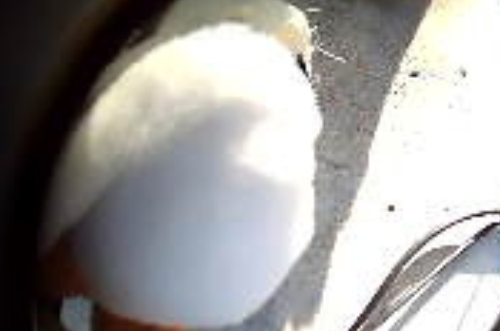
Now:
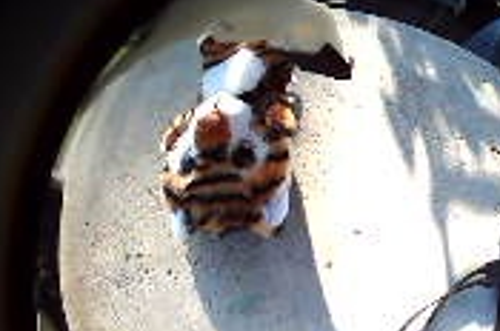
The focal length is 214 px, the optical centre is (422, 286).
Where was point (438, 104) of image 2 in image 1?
out of view
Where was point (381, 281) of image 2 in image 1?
[455, 144]
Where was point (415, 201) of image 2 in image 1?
out of view
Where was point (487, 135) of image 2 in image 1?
out of view
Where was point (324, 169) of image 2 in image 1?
[459, 5]
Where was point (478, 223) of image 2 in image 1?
out of view
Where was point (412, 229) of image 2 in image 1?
out of view
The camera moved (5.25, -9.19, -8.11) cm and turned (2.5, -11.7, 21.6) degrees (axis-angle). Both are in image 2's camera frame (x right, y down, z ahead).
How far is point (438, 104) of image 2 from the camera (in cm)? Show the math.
Same point in image 1: out of view, so can't triangulate
Estimated depth ≈ 20.1 cm
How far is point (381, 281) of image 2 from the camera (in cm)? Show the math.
Same point in image 1: (455, 144)
Lens distortion: too large to triangulate
Estimated depth ≈ 21.0 cm
